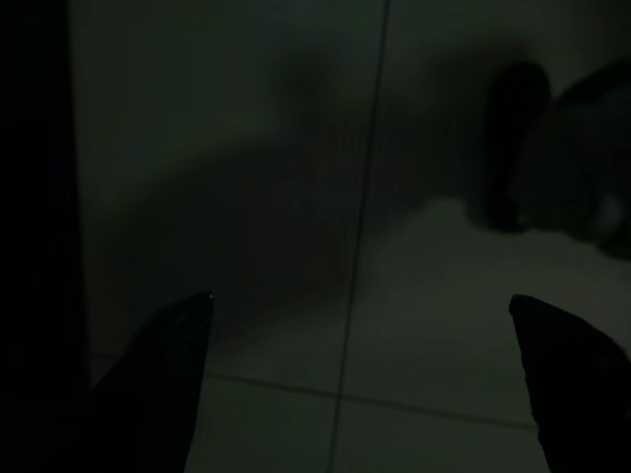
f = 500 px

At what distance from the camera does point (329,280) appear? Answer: Its depth is about 594mm.
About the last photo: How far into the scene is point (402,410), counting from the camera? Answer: 630mm.
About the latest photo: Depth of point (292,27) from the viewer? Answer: It's about 526mm away.
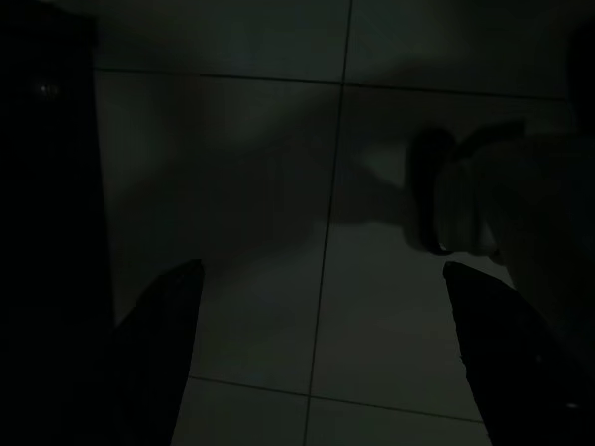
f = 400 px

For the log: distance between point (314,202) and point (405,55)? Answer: Somewhere around 232mm.
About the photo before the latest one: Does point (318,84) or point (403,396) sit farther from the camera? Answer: I think point (403,396).
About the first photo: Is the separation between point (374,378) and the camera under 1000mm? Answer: Yep
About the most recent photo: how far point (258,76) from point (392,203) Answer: Around 258mm, point to point.
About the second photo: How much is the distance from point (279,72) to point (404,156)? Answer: About 207mm.
